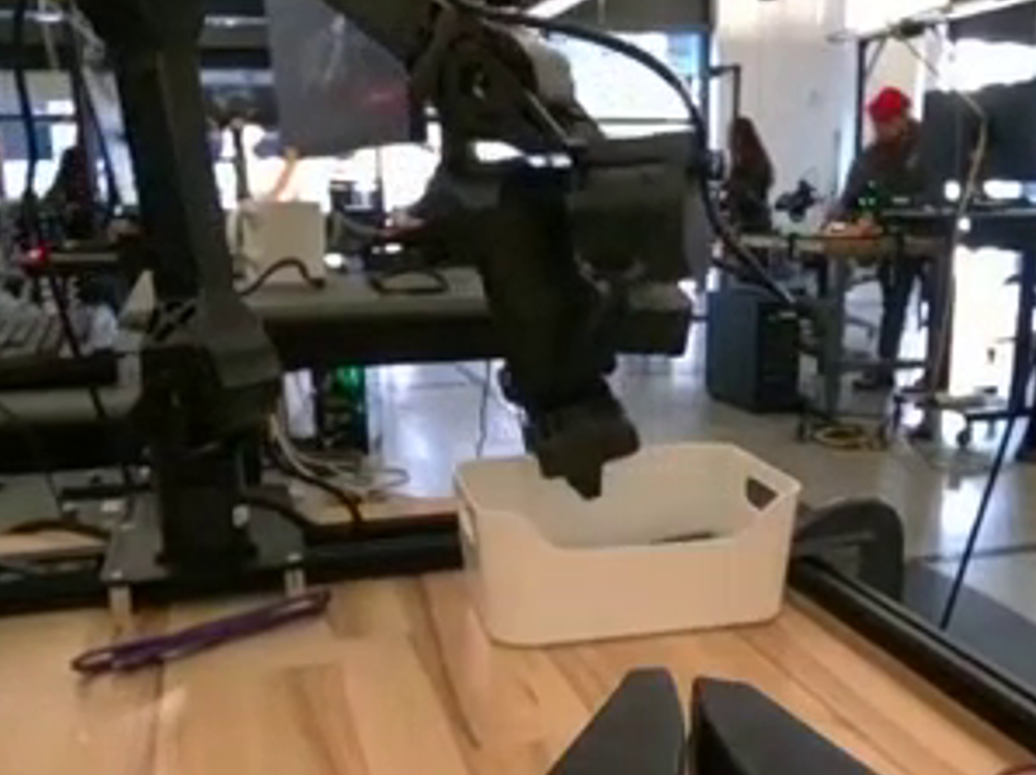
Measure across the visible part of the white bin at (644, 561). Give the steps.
Real span ≈ 18.9 cm
Opposite edges: (469, 556), (791, 529)
Span in pixels = √((791 − 469)² + (556 − 529)²) = 323 px
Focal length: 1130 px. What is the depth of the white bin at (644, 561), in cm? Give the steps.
Distance = focal length × real span / span in pixels = 1130 × 18.9 / 323 = 66.1 cm
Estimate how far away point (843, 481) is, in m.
3.92
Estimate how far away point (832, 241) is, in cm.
458.3
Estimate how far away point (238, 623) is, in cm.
65.8
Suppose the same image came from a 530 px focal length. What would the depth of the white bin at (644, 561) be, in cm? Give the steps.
Distance = focal length × real span / span in pixels = 530 × 18.9 / 323 = 31.0 cm
